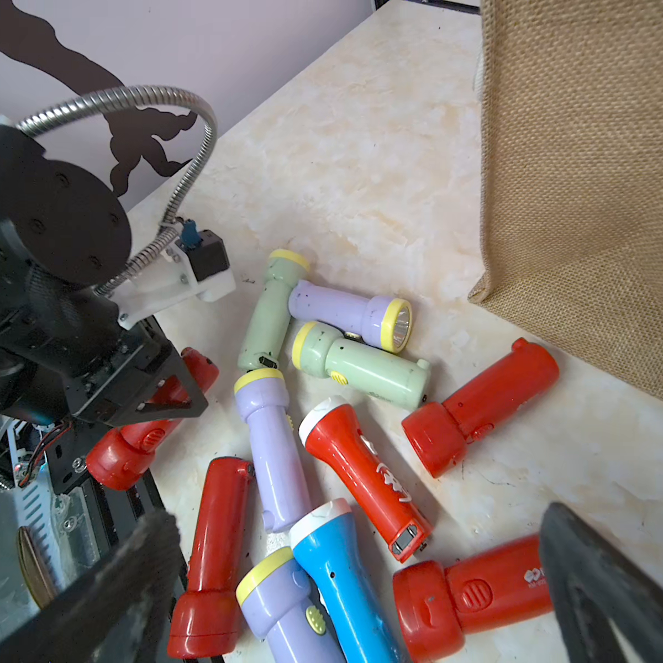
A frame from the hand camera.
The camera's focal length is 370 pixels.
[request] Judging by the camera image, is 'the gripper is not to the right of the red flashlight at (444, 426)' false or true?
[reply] true
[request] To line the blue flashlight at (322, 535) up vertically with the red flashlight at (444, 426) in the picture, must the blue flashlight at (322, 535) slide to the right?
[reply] yes
